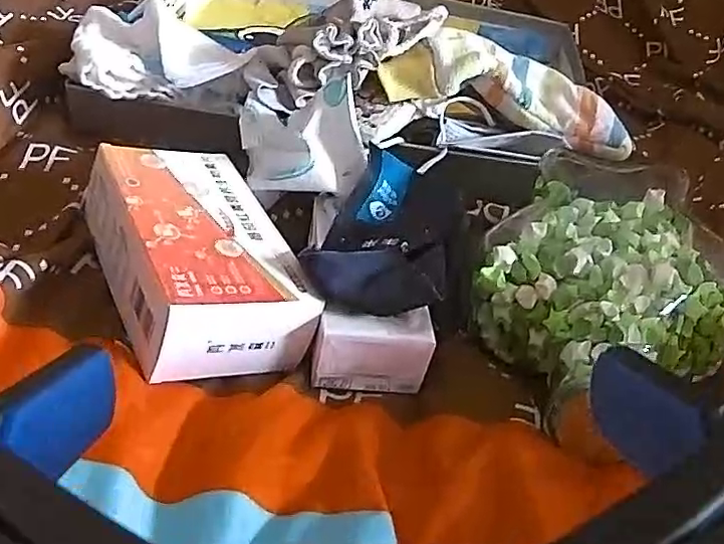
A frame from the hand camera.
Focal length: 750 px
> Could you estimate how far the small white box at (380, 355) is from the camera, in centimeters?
Roughly 32.7 cm.
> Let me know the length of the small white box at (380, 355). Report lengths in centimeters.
5.4 cm.
